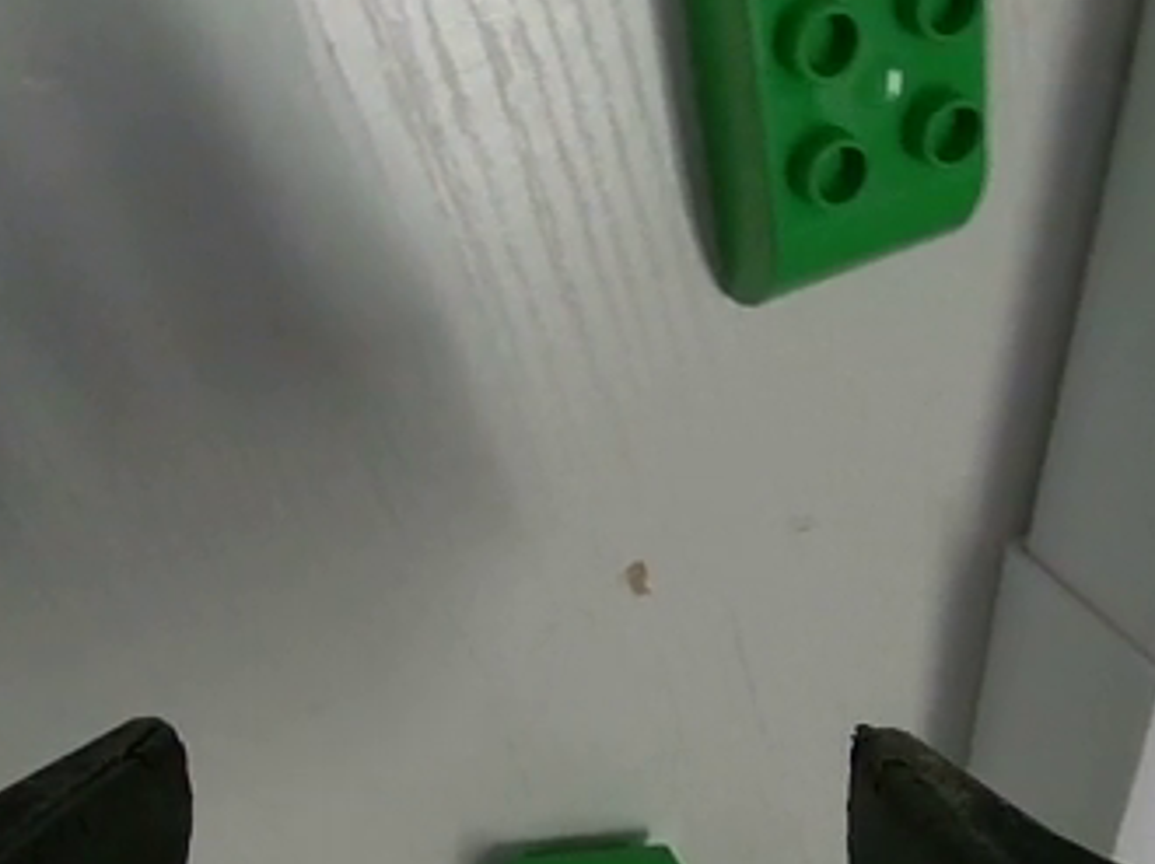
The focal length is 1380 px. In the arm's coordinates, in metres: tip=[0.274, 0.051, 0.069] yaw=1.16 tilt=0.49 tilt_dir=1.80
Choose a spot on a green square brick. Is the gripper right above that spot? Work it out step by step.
Green square brick: pixel (841, 19)
Spot straight below the gripper: (360, 499)
Offset right in the picture: about 0.056 m
Offset up in the picture: about 0.065 m
Picture right, in the arm's axes = (cos(yaw), sin(yaw)) = (cos(1.16), sin(1.16)) = (0.399, 0.917)
Picture up, in the arm's axes = (-sin(yaw), cos(yaw)) = (-0.917, 0.399)
Move = offset right * picture right + offset up * picture up = 0.056 * (0.399, 0.917) + 0.065 * (-0.917, 0.399) = (-0.037, 0.077) m
Goal = tip + move = (0.274, 0.051) + (-0.037, 0.077) = (0.237, 0.128) m
Length of the move = sqrt((-0.037)^2 + 0.077^2) = 0.085 m
Lined up (within 0.02 m)? 0.085 >= 0.02, so no
